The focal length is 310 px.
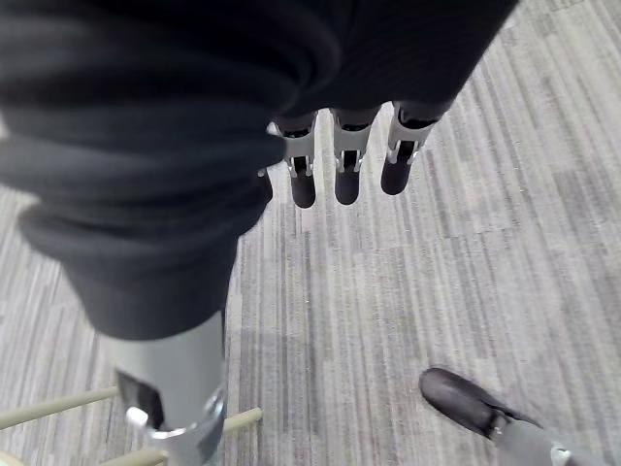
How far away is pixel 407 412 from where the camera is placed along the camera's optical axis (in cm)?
56.8

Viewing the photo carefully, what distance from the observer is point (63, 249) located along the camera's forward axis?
6.5 centimetres

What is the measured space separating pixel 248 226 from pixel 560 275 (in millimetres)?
684

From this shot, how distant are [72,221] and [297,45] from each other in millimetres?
56

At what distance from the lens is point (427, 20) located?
6.0cm

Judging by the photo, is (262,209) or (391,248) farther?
(391,248)

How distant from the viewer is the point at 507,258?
1.922ft

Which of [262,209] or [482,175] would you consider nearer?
[262,209]

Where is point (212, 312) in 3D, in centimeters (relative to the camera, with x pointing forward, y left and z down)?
(8.9, 2.4, 1.9)

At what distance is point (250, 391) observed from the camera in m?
0.669

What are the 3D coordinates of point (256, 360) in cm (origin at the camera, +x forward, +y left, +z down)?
(68.5, 8.8, 25.2)

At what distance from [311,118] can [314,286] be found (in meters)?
0.582

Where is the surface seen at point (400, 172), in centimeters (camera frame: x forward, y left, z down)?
(16.2, -5.5, -4.0)

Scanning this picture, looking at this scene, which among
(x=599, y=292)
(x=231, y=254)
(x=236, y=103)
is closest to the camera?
(x=236, y=103)

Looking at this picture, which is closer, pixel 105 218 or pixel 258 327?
pixel 105 218

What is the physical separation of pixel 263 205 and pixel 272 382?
2.165ft

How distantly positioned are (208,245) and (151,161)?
2.1 cm

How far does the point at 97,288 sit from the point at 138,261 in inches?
0.57

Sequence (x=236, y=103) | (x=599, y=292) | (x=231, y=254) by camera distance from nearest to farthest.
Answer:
(x=236, y=103) < (x=231, y=254) < (x=599, y=292)

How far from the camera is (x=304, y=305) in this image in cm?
68.5

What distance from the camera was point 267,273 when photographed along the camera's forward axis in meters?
0.739

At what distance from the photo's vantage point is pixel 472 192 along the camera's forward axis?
0.640 m

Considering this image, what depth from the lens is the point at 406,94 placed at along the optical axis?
0.081 m
